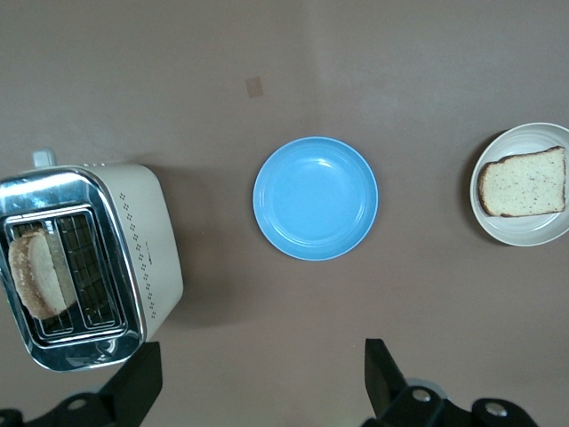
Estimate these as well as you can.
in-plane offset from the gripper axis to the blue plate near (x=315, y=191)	Right 2 in; up 3 in.
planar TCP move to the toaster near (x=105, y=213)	Left 8 in; up 2 in.
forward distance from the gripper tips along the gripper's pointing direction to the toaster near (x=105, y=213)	9 in.
